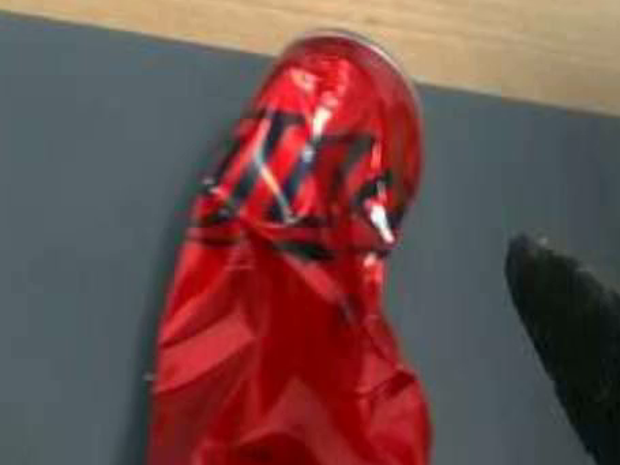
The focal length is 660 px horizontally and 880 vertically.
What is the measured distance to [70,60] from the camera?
25.6 cm

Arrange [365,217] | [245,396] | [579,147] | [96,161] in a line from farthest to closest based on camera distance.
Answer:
[579,147] → [96,161] → [365,217] → [245,396]

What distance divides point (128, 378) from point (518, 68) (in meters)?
0.201

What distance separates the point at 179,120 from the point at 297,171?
75mm

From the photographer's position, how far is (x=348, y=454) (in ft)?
0.528

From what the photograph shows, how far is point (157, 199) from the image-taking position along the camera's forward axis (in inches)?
9.18

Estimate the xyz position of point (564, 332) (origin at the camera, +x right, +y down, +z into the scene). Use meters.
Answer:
(0.039, 0.012, 0.114)

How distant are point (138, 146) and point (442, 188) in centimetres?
11.5

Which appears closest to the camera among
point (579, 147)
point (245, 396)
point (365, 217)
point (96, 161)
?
point (245, 396)

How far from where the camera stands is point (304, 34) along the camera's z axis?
0.719 feet

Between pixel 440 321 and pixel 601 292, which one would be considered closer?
pixel 601 292

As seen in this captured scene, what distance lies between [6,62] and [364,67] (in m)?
0.145

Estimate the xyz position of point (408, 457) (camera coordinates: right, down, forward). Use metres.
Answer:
(0.022, 0.040, 0.166)

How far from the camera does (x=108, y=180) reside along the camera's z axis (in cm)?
23.2

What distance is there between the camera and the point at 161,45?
0.887 ft

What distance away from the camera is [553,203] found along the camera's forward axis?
0.895ft

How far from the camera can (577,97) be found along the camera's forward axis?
30.7 centimetres

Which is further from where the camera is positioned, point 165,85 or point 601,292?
point 165,85

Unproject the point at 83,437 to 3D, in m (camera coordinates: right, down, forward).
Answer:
(-0.067, 0.046, 0.187)

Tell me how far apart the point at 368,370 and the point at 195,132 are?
11.2 cm

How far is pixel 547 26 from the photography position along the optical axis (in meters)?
0.327

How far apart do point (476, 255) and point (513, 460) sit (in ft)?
0.188

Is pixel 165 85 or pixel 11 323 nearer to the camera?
pixel 11 323
